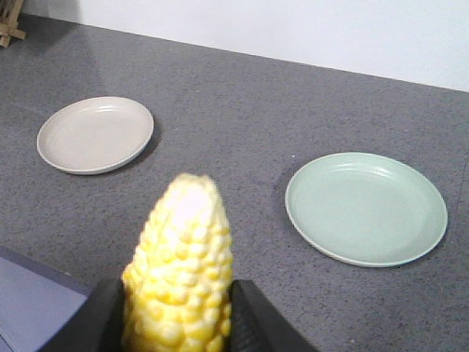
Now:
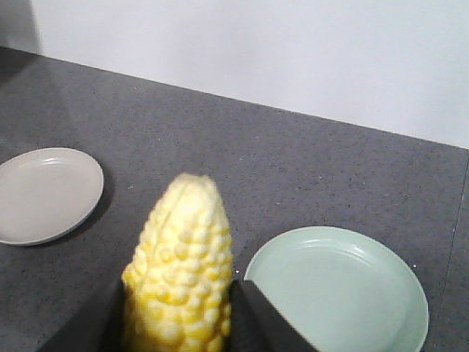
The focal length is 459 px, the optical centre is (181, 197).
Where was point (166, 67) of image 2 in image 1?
[200, 30]
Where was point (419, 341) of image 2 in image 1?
[439, 235]
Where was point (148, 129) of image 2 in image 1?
[187, 83]
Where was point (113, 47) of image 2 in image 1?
[150, 12]
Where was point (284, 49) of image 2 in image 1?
[312, 7]
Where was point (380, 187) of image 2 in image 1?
[400, 125]
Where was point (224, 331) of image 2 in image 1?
on the gripper
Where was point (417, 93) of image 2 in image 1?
[432, 43]
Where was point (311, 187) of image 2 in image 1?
[339, 126]
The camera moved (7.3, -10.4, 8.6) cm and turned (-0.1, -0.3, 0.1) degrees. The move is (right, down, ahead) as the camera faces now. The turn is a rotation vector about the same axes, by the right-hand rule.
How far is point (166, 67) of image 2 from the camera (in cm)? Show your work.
Match in image 1: (200, 30)
Lens distortion: small
Without the rotation = (200, 30) rotated by (0.1, 0.3, -0.1) degrees = (202, 29)
Shift in y = 29 - 67 = -38 px
Pixels from centre = 29 - 197 = -168 px
Depth = (focal length * move down - pixels from centre * move ahead) / shift = (459 * (-10.4) - (-168) * 8.6) / (-38) = (-4773.6 - (-1444.8)) / (-38) = -3328.8 / (-38) = 87.6 cm
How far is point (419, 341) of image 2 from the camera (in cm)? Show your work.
Match in image 1: (439, 235)
Lens distortion: small
Without the rotation = (439, 235) rotated by (0.1, 0.3, -0.1) degrees = (442, 234)
Shift in y = 234 - 341 = -107 px
Pixels from centre = 234 - 197 = 37 px
Depth = (focal length * move down - pixels from centre * move ahead) / shift = (459 * (-10.4) - 37 * 8.6) / (-107) = (-4773.6 - 318.2) / (-107) = -5091.8 / (-107) = 47.6 cm
